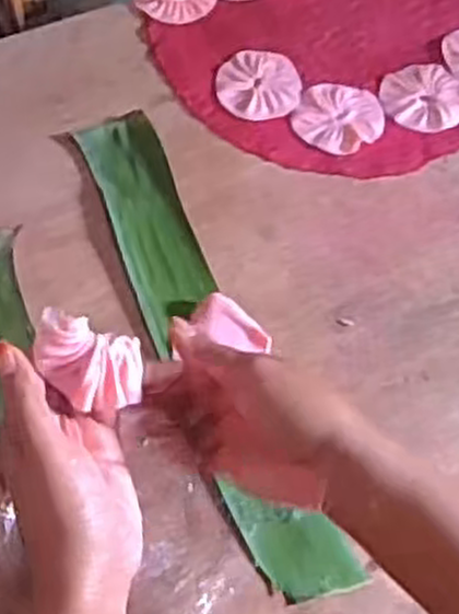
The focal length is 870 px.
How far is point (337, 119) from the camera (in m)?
0.744
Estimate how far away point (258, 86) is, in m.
0.764
